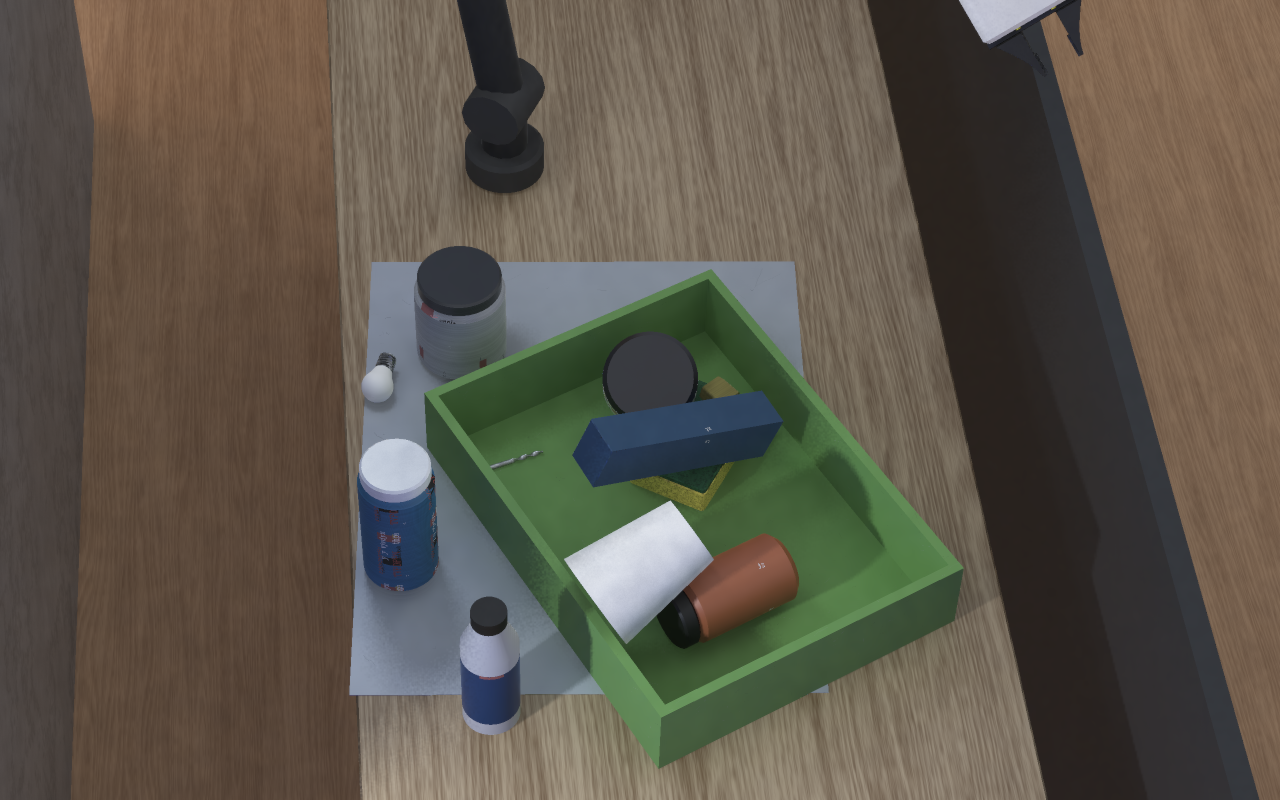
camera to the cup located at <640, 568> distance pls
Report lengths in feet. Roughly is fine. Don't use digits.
Eight feet
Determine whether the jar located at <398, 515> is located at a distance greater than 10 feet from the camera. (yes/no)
No
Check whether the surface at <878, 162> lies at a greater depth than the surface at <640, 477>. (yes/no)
Yes
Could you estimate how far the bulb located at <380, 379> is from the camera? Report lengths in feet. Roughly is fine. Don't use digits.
Nine feet
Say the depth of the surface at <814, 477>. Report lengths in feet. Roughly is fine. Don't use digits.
Eight feet
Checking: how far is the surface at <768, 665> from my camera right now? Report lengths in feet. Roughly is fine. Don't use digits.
Eight feet
